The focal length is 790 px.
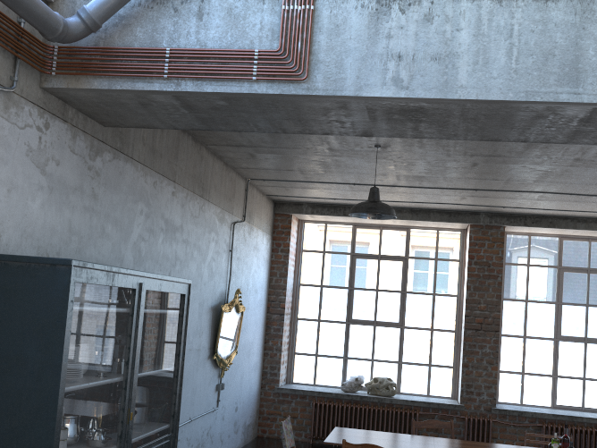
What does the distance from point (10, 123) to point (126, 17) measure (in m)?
1.02

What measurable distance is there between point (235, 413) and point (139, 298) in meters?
6.20

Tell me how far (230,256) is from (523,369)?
5.72m

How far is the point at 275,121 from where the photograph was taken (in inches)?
221

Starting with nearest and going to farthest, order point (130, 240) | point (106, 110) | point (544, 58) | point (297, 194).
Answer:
point (544, 58), point (106, 110), point (130, 240), point (297, 194)

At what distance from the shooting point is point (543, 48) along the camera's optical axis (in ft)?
15.4

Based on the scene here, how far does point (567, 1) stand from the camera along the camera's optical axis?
4696 mm

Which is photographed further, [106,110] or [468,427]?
[468,427]

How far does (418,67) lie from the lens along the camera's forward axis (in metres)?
4.78

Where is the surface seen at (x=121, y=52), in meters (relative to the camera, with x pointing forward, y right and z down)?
(5.06, -1.14, -1.10)

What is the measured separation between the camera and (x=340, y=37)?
4881mm

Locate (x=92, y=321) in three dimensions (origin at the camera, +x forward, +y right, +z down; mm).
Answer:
(4814, -1260, 596)

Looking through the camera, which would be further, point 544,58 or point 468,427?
point 468,427

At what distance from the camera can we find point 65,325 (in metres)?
4.37

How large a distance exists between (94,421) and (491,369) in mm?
8826

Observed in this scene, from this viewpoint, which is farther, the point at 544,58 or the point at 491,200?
the point at 491,200

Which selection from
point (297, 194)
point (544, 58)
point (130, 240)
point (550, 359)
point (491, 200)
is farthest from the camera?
point (550, 359)

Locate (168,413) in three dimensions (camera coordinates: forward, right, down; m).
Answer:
(6.40, -1.06, 1.54)

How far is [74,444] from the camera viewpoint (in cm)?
466

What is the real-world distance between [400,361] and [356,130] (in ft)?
27.8

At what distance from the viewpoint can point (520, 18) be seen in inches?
186

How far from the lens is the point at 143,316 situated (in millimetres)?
5635

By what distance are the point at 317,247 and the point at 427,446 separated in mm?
6599
